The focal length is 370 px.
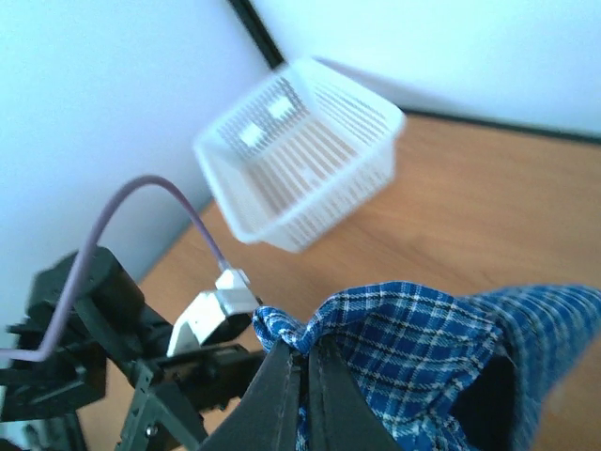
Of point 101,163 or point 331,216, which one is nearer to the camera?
point 331,216

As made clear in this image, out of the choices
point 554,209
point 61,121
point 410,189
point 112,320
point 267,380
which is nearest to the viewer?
point 267,380

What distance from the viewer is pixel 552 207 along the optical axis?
40.0 cm

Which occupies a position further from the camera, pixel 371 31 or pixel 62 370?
pixel 371 31

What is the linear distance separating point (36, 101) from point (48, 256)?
27.2 cm

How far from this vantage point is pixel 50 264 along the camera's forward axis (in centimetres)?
67.1

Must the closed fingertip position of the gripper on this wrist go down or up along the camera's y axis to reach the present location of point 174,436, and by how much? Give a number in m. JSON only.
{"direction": "down", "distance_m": 0.097}

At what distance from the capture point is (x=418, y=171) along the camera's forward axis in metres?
0.522

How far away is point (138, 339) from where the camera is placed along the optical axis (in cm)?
30.6

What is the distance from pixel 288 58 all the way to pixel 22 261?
638 mm

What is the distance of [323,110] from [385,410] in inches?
25.05

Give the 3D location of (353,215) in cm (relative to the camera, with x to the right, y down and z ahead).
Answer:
(7.7, -1.2, 53.4)

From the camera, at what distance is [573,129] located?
1.499 ft

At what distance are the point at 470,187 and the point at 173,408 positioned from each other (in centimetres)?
41.2

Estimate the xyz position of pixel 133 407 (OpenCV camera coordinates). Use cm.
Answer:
(-11.1, 12.2, 24.1)

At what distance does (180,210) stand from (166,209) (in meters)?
0.030

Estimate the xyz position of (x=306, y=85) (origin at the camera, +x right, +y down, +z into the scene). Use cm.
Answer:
(1.2, -26.2, 69.8)

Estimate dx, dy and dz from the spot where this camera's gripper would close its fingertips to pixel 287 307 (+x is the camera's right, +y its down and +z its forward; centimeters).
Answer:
(-1.8, 8.0, 39.9)

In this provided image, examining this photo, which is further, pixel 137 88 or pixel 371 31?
pixel 137 88

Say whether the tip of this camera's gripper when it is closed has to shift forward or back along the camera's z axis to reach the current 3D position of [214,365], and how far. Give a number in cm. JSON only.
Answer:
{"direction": "forward", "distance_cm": 19.1}

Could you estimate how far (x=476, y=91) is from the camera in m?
0.512

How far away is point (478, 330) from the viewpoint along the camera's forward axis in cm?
12.0

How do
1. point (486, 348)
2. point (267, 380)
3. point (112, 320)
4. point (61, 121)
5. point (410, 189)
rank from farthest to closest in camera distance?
1. point (61, 121)
2. point (410, 189)
3. point (112, 320)
4. point (486, 348)
5. point (267, 380)

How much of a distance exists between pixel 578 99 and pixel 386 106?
0.219 meters

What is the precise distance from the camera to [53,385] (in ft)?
0.973

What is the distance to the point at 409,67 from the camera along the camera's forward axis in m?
0.557

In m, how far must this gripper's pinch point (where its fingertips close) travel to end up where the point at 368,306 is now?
0.025
